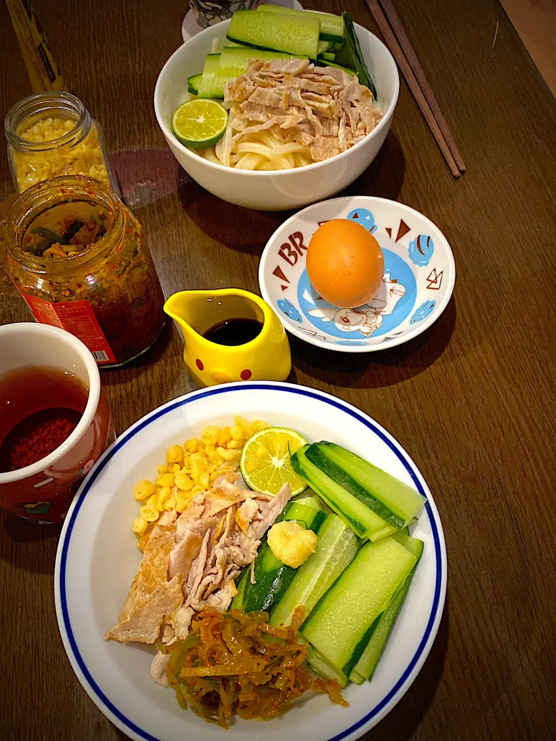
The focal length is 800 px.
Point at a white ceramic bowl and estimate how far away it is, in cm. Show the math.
Location: (278, 180)
Edge pixels: (158, 123), (383, 140)
Apparent size = √((383 − 158)² + (140 − 123)²) = 226 px
Physical size ≈ 14.3 cm
Distance = focal length × physical size / apparent size = 800 × 14.3 / 226 = 50.6 cm
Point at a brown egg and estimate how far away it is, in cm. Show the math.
Location: (344, 263)
Edge pixels: (333, 219), (357, 305)
Apparent size = √((357 − 333)² + (305 − 219)²) = 89 px
Physical size ≈ 5.4 cm
Distance = focal length × physical size / apparent size = 800 × 5.4 / 89 = 48.5 cm
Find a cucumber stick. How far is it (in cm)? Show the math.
Location: (386, 616)
Edge pixels: (361, 683), (416, 538)
Apparent size = √((416 − 361)² + (683 − 538)²) = 155 px
Physical size ≈ 7.4 cm
Distance = focal length × physical size / apparent size = 800 × 7.4 / 155 = 38.2 cm
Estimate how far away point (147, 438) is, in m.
0.43
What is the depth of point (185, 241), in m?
0.54
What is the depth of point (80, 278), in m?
0.42
